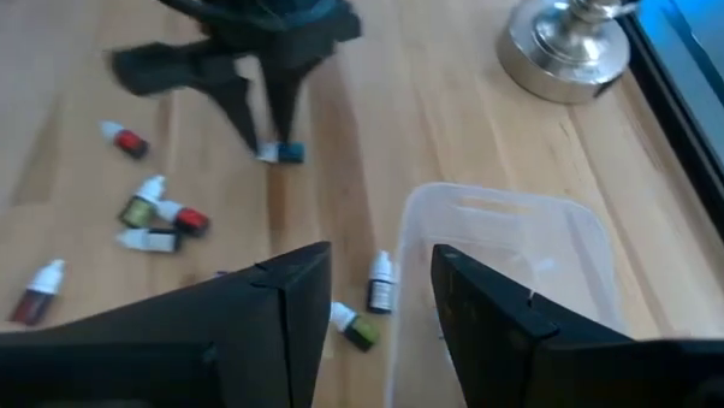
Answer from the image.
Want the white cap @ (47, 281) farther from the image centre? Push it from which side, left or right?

Right

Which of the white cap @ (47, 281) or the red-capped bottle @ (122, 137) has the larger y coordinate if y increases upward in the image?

The red-capped bottle

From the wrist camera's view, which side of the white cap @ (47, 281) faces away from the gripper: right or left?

Left

